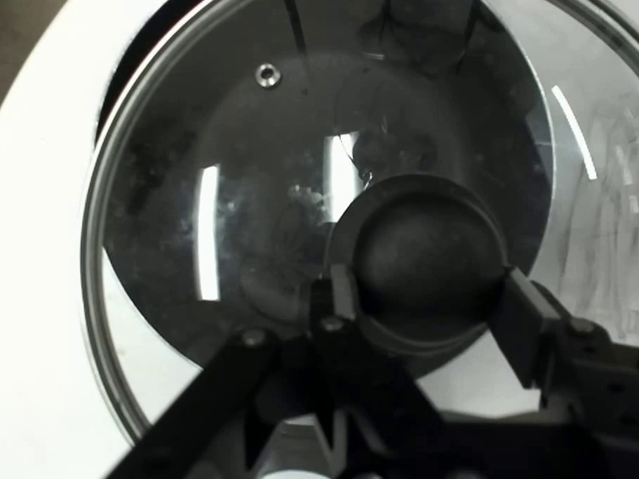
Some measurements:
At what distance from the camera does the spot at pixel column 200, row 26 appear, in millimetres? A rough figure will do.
215 mm
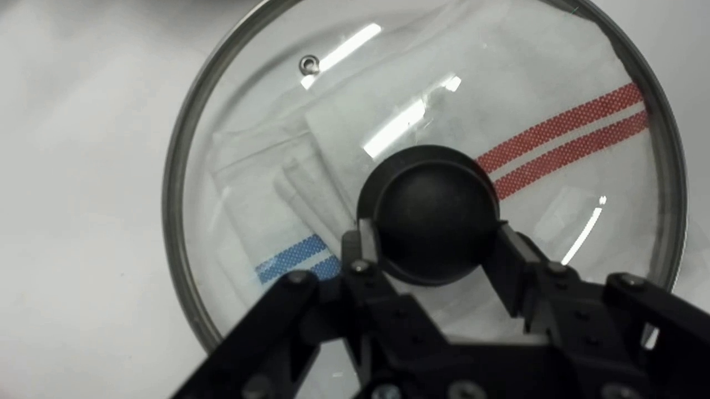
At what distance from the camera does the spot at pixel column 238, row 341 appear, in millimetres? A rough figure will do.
93 mm
